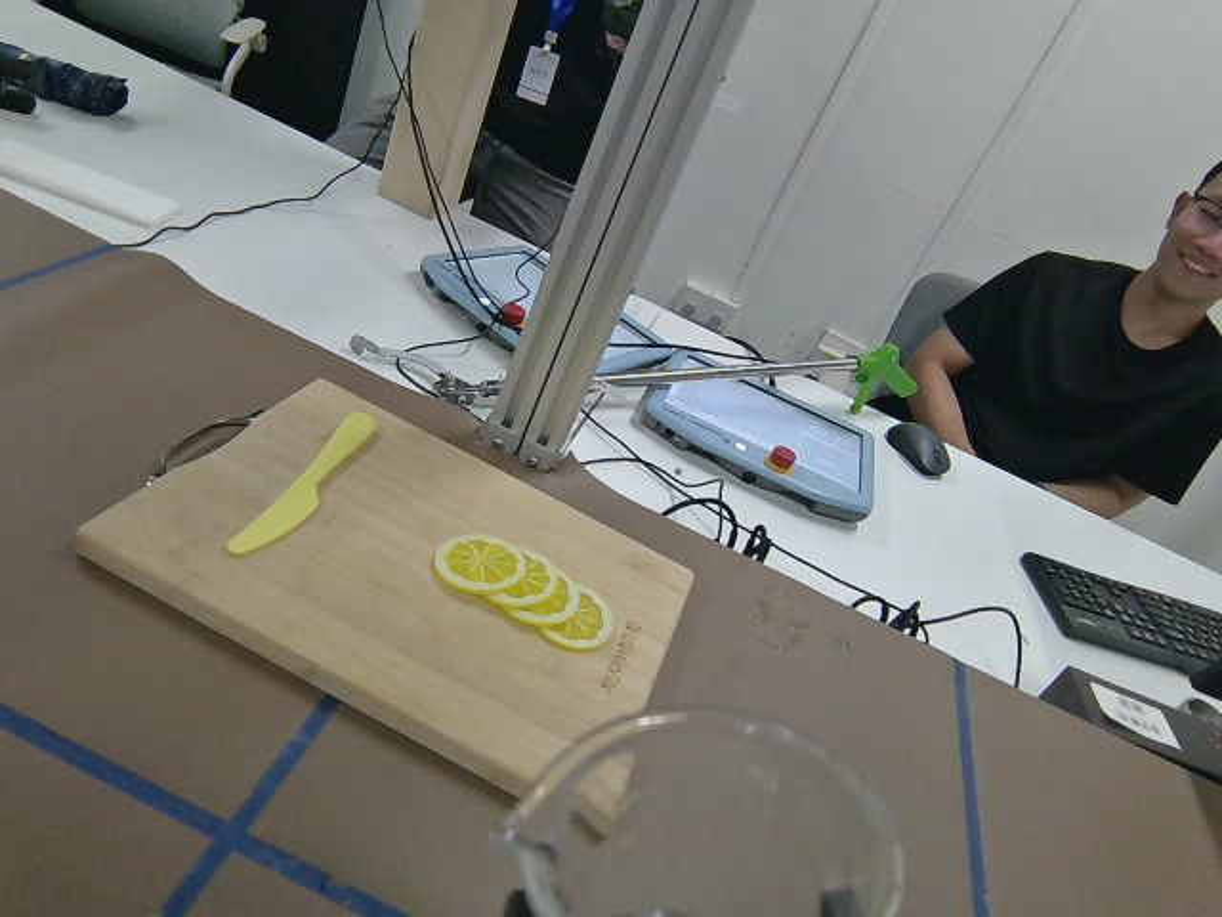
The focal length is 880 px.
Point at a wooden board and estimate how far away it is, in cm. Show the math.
Position in the image: (340, 602)
Edges: (197, 460), (643, 705)
Span in pixels = √((643 − 197)² + (705 − 460)²) = 509 px
Actual span ≈ 32.0 cm
Distance = focal length × actual span / span in pixels = 880 × 32.0 / 509 = 55.3 cm
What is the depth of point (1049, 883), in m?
0.568
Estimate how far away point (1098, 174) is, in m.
2.210
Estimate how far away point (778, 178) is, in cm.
240.7
